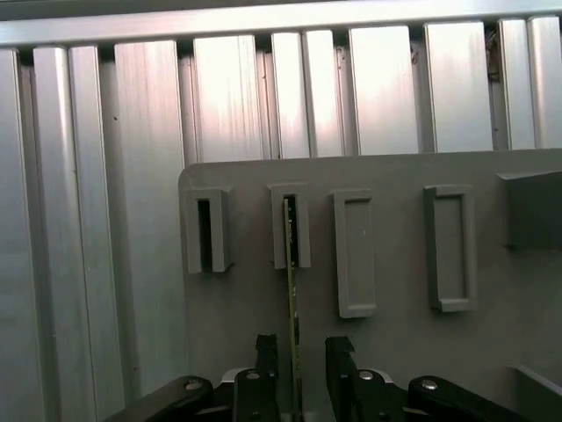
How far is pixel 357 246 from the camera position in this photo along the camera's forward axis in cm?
16.0

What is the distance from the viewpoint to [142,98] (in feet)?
0.57

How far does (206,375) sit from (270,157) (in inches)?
4.38

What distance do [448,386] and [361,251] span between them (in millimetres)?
67

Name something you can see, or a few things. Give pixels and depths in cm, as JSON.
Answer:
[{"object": "gray fixture block", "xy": [396, 352], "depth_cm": 17.0}]

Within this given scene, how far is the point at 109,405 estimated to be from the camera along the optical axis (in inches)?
6.85

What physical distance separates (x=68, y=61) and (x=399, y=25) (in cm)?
17.1

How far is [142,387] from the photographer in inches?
6.85

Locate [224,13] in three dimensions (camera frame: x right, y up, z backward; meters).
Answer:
(-0.028, 0.103, -0.175)

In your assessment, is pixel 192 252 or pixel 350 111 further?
pixel 350 111

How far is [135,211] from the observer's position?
0.573 feet

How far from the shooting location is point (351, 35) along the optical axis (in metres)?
0.18

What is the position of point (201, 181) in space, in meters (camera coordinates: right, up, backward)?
(-0.038, 0.017, -0.168)

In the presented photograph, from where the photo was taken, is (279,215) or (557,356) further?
(557,356)

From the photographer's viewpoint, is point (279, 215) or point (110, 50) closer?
point (279, 215)

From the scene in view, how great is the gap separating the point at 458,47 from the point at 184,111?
0.14m

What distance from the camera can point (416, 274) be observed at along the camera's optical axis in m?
0.17

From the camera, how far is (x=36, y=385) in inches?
6.79
